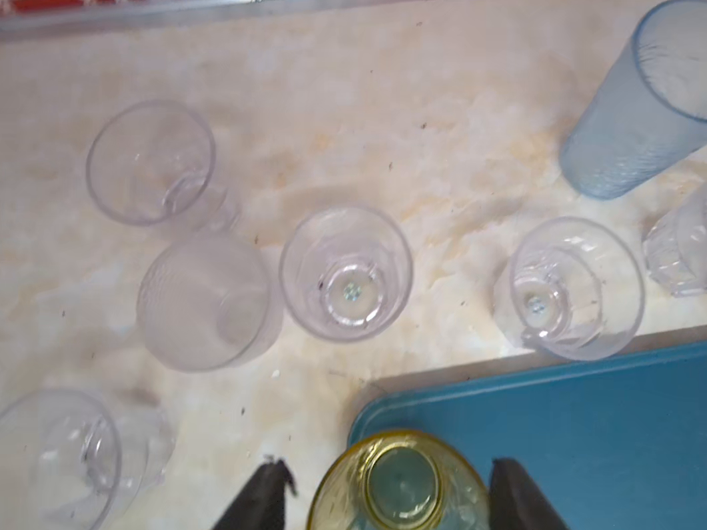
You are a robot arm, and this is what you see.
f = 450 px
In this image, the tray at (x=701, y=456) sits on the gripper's right.
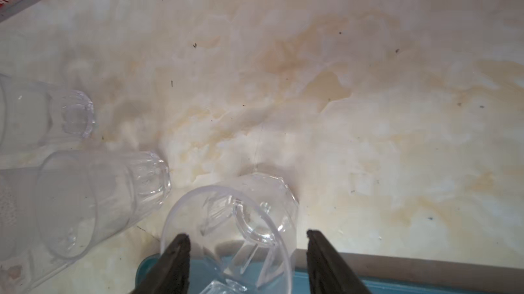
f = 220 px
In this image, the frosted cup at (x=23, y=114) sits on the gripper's left.
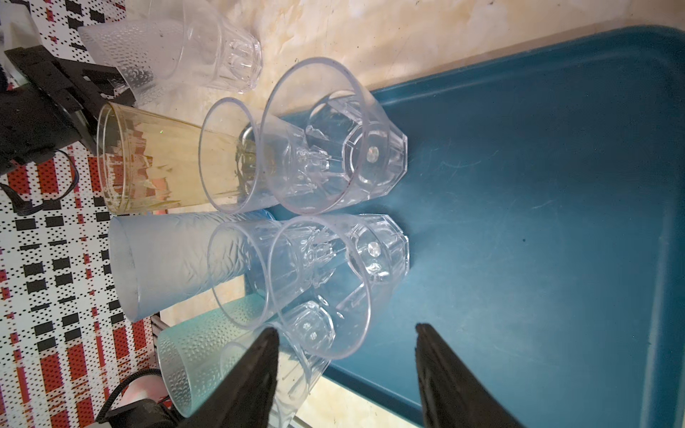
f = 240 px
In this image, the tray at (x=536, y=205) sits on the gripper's right.
